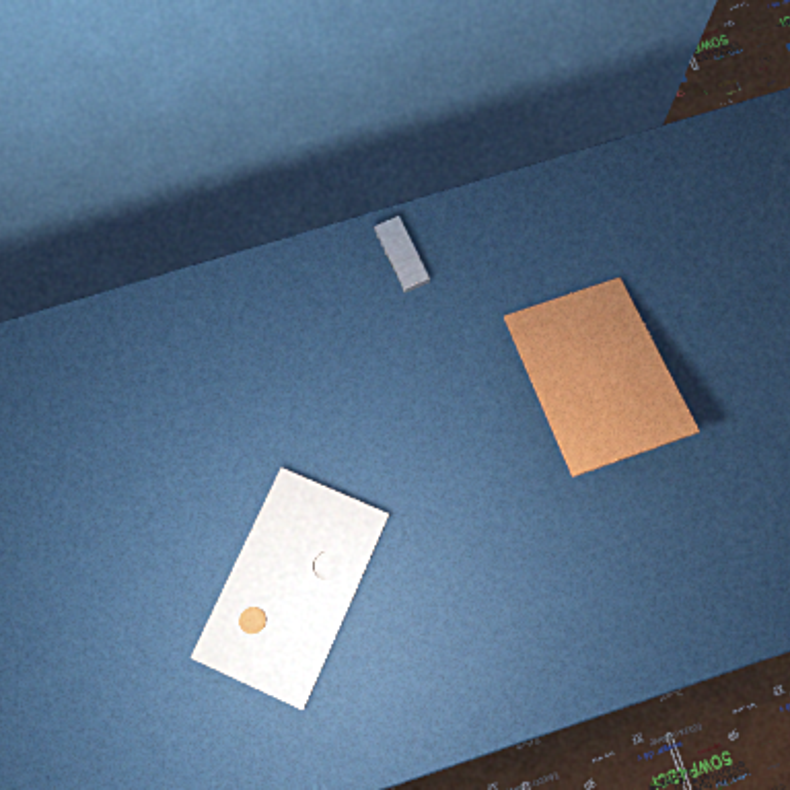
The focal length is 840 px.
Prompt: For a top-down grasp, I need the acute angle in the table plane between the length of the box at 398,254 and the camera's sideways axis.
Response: 66 degrees.

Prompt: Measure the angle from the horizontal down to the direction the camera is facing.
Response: 76 degrees.

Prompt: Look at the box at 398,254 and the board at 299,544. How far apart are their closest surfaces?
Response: 228 millimeters.

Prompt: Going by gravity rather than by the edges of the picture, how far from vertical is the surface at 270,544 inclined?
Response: 90 degrees.

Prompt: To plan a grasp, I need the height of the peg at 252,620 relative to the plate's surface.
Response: 7 millimeters.

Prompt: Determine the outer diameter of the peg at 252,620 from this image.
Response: 26 millimeters.

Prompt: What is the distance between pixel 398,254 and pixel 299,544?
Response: 329 millimeters.

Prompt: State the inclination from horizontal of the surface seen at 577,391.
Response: 13 degrees.

